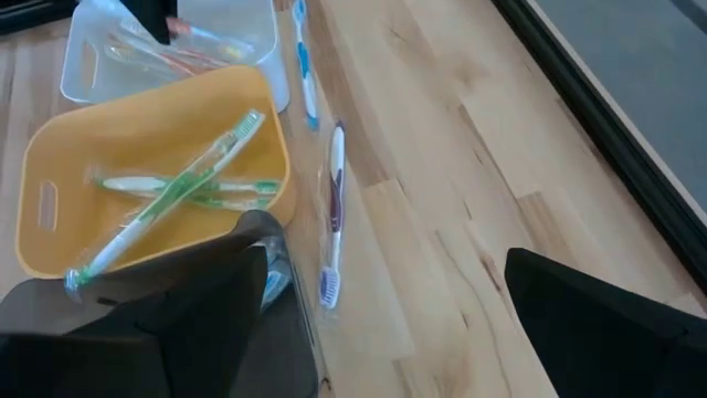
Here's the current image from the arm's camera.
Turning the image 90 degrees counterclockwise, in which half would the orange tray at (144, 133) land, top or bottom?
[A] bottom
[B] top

A

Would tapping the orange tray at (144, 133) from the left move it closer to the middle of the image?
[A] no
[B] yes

B

